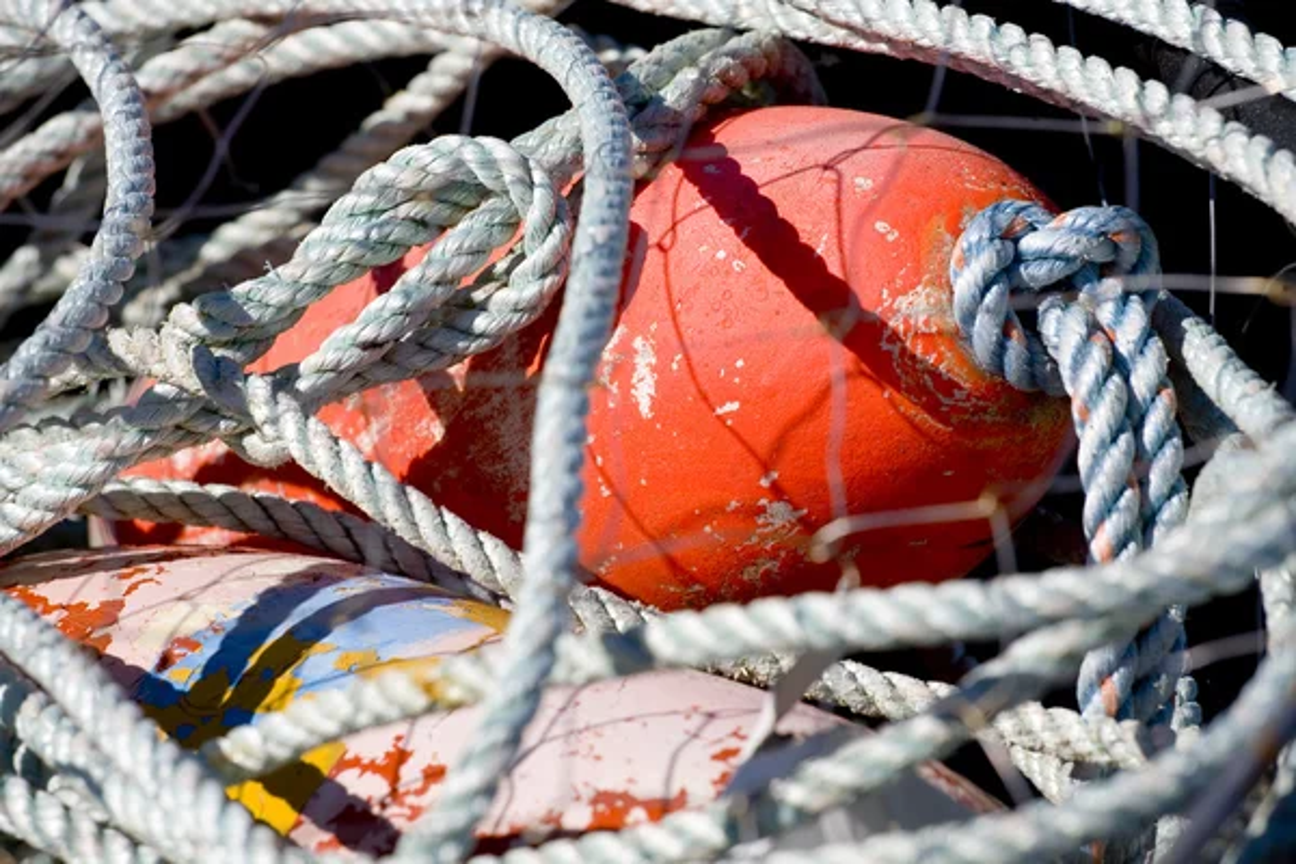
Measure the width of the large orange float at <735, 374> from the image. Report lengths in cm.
12.4 cm
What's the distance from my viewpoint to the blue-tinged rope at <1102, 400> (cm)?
55.8 cm
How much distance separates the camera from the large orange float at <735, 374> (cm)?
58.3 cm
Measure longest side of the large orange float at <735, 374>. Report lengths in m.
0.266 m
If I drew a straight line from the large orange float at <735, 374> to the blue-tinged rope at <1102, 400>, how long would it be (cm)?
9.7 cm
